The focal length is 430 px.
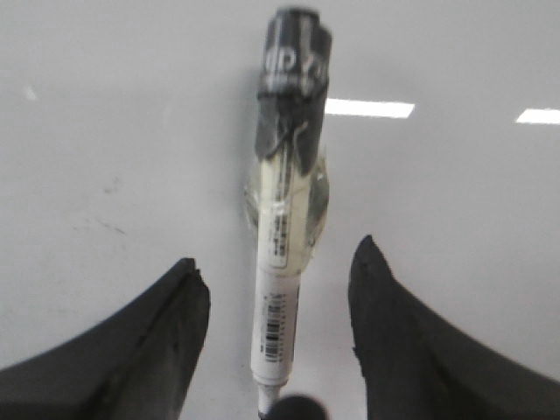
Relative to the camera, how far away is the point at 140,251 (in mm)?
153

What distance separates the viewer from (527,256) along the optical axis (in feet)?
0.546

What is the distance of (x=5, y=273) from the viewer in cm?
15.0

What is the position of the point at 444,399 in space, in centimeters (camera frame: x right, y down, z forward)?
(2.3, 2.9, 6.0)

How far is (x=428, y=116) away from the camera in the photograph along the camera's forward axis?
0.153 m

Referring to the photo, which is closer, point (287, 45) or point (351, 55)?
point (287, 45)

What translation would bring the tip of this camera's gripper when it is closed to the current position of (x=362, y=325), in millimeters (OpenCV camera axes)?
(21, 0, -9)

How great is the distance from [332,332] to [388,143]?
0.242 ft

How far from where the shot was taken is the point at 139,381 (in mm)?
67

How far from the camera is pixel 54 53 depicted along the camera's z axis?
13.8cm

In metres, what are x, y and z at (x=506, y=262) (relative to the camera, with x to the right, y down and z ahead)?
(0.086, 0.027, 0.166)

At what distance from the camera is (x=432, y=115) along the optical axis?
0.153 metres

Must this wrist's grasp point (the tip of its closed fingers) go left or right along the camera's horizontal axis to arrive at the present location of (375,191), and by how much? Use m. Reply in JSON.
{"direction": "right", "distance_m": 0.035}

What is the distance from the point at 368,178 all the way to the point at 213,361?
0.089m

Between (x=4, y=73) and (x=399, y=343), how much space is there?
0.140m

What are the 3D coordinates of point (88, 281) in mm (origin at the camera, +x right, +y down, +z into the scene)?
(-68, 31, 153)

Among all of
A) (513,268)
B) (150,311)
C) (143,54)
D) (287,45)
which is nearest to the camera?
(150,311)

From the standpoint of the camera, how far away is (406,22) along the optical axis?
0.146 metres

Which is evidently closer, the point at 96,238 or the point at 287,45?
the point at 287,45

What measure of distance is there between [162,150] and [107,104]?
0.022 metres

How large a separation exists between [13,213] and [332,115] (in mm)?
113

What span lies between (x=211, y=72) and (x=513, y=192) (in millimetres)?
117

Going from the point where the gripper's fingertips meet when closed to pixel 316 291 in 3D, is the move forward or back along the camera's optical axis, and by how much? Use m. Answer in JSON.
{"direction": "forward", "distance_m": 0.045}

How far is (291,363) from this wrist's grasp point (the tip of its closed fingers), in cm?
4.1

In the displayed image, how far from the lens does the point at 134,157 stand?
14.6cm

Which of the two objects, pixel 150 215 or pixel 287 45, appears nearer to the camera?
pixel 287 45

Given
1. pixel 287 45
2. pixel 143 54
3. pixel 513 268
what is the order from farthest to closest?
pixel 513 268 → pixel 143 54 → pixel 287 45
